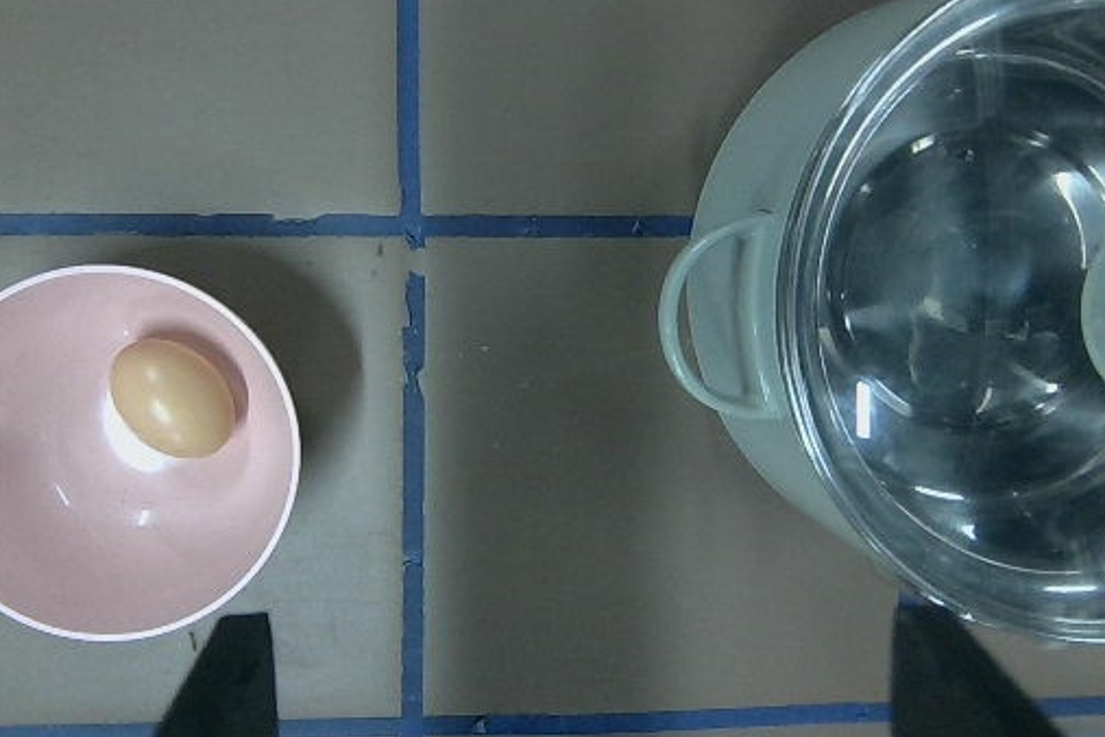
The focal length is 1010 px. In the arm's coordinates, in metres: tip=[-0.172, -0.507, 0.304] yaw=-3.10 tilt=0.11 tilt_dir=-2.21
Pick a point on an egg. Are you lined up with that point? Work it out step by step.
Egg: at (173, 395)
Spot straight below the gripper: (485, 377)
Gap right in the image ≈ -0.133 m
Gap up in the image ≈ 0.003 m
Image right, in the arm's axes = (cos(yaw), sin(yaw)) = (cos(-3.10), sin(-3.10)) = (-0.999, -0.042)
Image up, in the arm's axes = (-sin(yaw), cos(yaw)) = (0.042, -0.999)
Move = gap right × image right + gap up × image up = -0.133 × (-0.999, -0.042) + 0.003 × (0.042, -0.999) = (0.133, 0.003) m
New position = tip + move = (-0.172, -0.507) + (0.133, 0.003) = (-0.039, -0.504) m
Length of the move = √(0.133² + 0.003²) = 0.133 m
Lined up (within 0.02 m)? 0.133 ≥ 0.02, so no
